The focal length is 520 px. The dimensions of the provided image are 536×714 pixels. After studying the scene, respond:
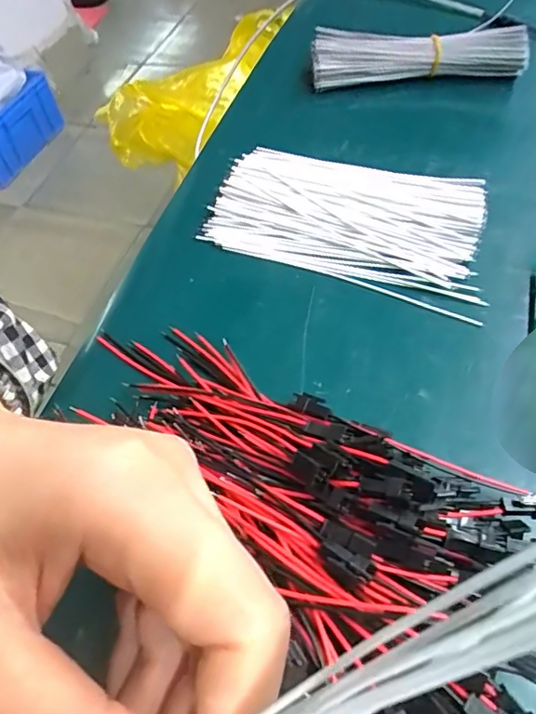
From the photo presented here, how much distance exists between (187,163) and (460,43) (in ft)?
1.515

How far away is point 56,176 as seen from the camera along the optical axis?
148.0 centimetres

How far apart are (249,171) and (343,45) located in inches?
5.17

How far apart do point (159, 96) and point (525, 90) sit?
53.6 cm

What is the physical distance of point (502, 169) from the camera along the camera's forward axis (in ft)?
1.002

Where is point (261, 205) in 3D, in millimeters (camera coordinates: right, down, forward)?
(-3, -86, 297)

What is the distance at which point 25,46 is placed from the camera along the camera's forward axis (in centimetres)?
159.6

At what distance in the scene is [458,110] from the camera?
0.375 m

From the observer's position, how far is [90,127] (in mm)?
1619

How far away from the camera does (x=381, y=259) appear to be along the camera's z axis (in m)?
0.278

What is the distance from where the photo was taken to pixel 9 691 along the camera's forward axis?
0.101 meters

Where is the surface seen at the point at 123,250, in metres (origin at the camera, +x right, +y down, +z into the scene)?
(-0.386, -0.284, 1.386)

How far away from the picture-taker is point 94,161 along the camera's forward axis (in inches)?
60.81

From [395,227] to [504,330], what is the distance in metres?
0.080

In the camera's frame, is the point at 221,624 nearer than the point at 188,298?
Yes

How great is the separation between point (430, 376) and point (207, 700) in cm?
17.3

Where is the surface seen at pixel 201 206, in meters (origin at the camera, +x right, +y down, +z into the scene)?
(-0.038, -0.086, 0.298)

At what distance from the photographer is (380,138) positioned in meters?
0.395

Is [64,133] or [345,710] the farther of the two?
[64,133]

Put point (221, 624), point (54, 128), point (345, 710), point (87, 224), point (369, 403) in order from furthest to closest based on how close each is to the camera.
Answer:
point (54, 128), point (87, 224), point (369, 403), point (221, 624), point (345, 710)

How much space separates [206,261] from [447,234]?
13.1 cm

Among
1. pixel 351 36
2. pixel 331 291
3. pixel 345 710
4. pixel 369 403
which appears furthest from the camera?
pixel 351 36

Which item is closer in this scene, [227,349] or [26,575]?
[26,575]
